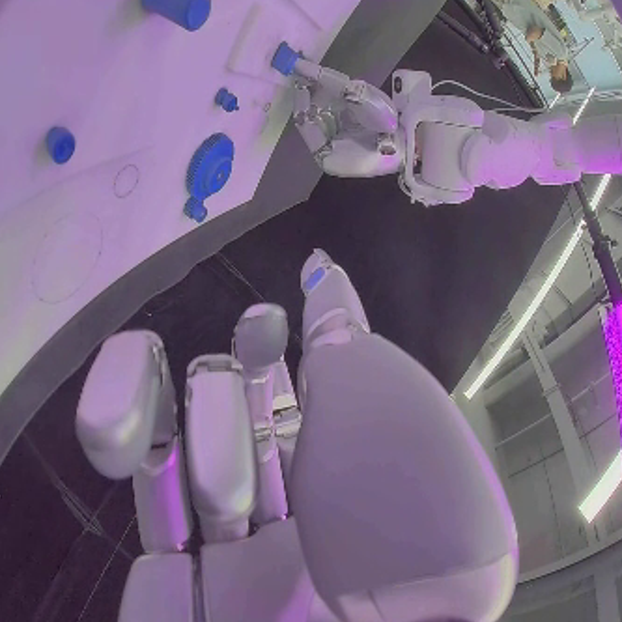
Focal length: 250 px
Query: does point column 438, row 350 sit closer to the lens than point column 249, row 135 does
Reply YES or NO.
Result: NO
Query: Is the gear @ column 206, row 169 at less than 10 centimetres from the camera? Reply YES or NO.
Result: NO
Query: Does point column 183, row 170 or point column 522, row 398 sit farther from the camera?
Result: Point column 522, row 398 is farther.
Query: dist point column 438, row 350 to the gear @ column 206, row 169?
Result: Estimated: 124.5 centimetres.
Query: How much distance separates the camera from point column 527, row 249?
Result: I'd say 106.1 centimetres.
Query: need distance point column 527, row 249 to point column 522, row 398
Result: Around 187.2 centimetres.
Query: the depth at point column 131, row 212?
Result: Approximately 18.0 centimetres.
